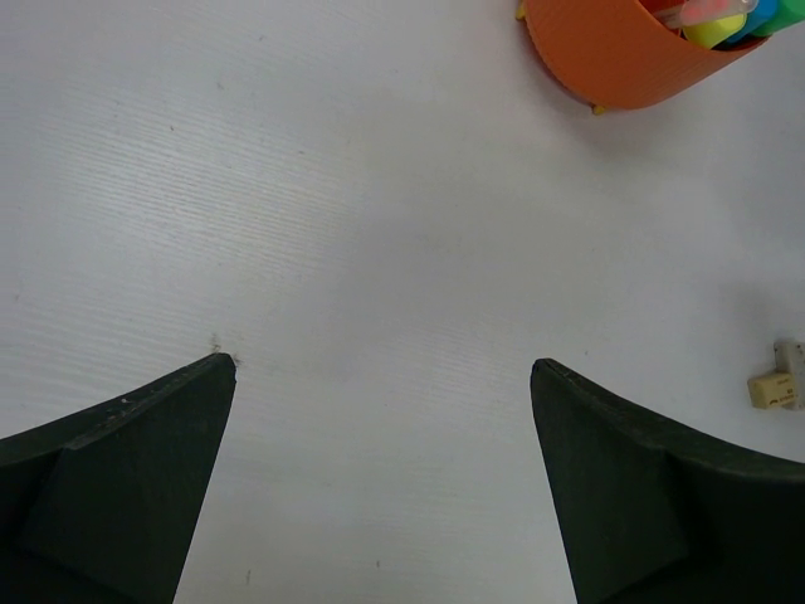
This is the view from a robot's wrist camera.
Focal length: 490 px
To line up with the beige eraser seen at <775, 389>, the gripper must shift right.
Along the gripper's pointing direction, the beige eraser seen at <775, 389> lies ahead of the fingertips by 11.0 centimeters.
